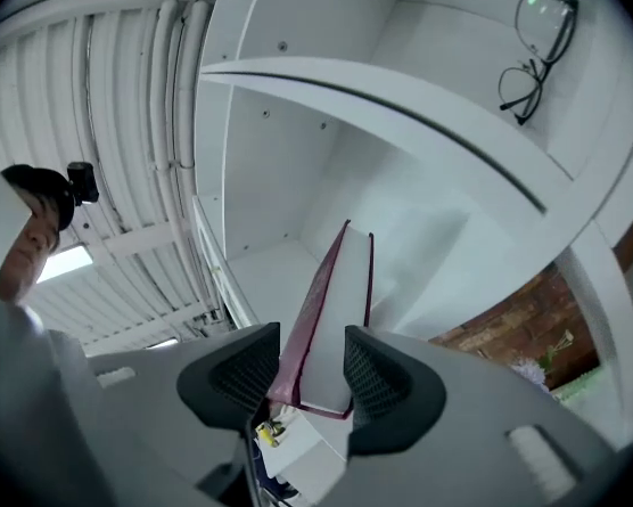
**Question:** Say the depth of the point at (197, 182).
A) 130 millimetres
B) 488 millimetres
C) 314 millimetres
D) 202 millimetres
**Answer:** B

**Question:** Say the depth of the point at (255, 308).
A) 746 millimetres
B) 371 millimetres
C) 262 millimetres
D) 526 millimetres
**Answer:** B

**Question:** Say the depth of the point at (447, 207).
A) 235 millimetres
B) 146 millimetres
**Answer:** A

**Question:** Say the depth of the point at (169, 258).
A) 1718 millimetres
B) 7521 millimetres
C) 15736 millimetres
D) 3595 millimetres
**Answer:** A

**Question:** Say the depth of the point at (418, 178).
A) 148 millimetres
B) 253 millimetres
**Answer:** B

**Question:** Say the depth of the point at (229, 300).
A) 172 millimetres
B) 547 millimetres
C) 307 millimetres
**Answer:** B

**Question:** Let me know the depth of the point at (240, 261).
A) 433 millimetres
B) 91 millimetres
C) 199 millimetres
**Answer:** A

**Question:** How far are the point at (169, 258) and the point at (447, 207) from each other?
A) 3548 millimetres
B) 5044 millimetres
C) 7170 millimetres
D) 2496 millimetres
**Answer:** D

